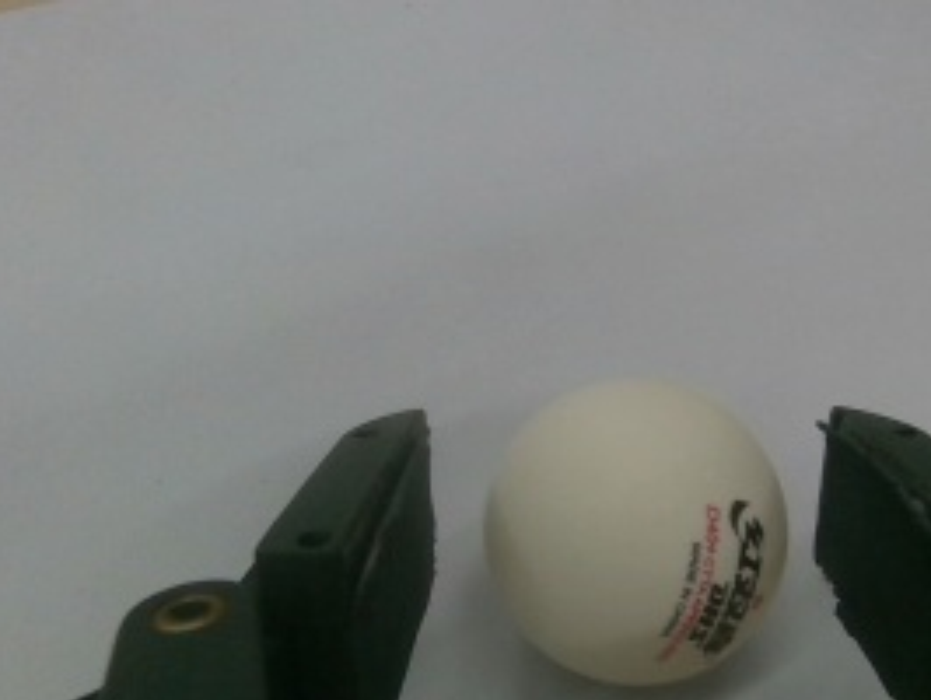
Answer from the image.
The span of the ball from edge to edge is 37 mm.
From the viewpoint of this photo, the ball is 85 mm away.
